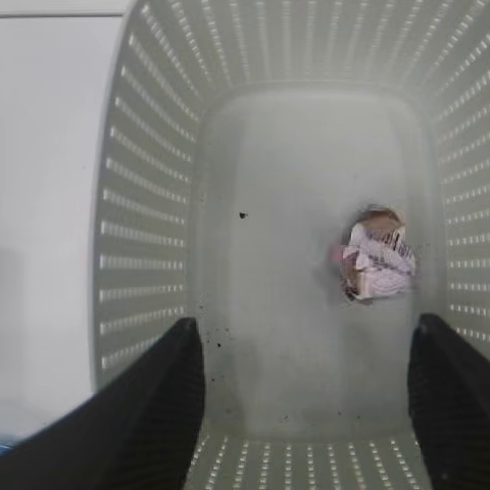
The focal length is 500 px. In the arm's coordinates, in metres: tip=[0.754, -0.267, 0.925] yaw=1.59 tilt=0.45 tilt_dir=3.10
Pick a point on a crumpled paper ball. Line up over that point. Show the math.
Crumpled paper ball: pixel (378, 256)
Going straight down, the gripper lands at: (291, 282)
Error right in the image ≈ 0.040 m
Error up in the image ≈ 0.013 m
Image right, in the arm's axes = (cos(yaw), sin(yaw)) = (cos(1.59), sin(1.59)) = (-0.019, 1.000)
Image up, in the arm's axes = (-sin(yaw), cos(yaw)) = (-1.000, -0.019)
Move = error right × image right + error up × image up = 0.040 × (-0.019, 1.000) + 0.013 × (-1.000, -0.019) = (-0.014, 0.040) m
New position = tip + move = (0.754, -0.267) + (-0.014, 0.040) = (0.740, -0.227) m
Distance to move = √((-0.014)² + 0.040²) = 0.042 m
Already lined up (within 0.02 m)? 0.042 ≥ 0.02, so no
